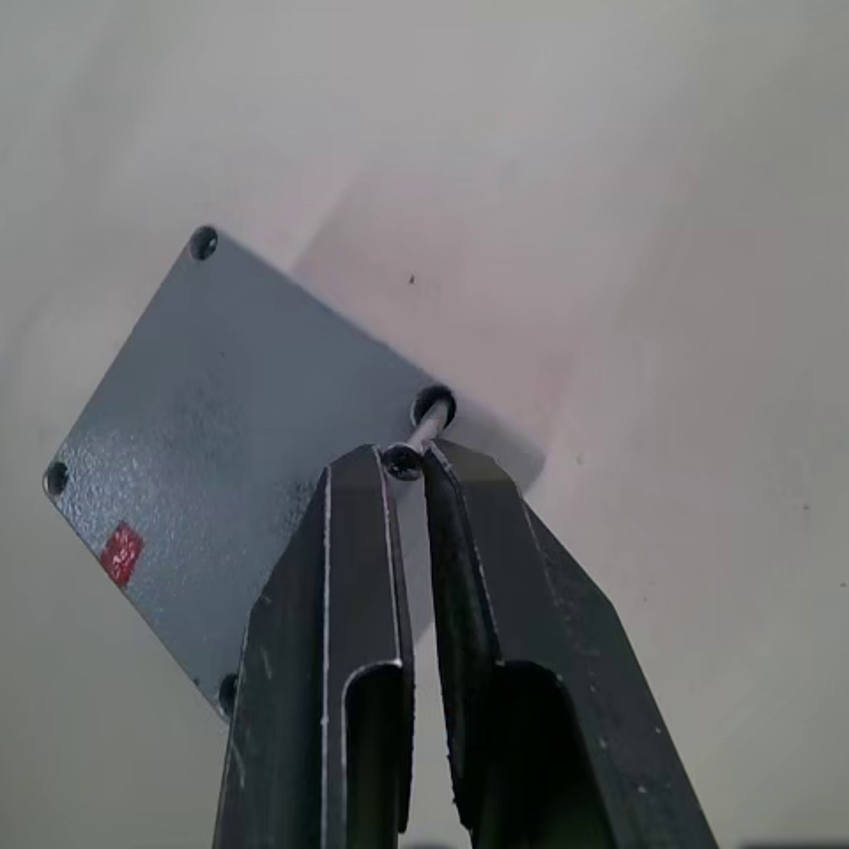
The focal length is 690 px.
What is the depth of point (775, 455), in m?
0.14
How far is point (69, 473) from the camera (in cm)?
15.3
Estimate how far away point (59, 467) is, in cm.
15.7
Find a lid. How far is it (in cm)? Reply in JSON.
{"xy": [237, 451], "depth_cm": 13.1}
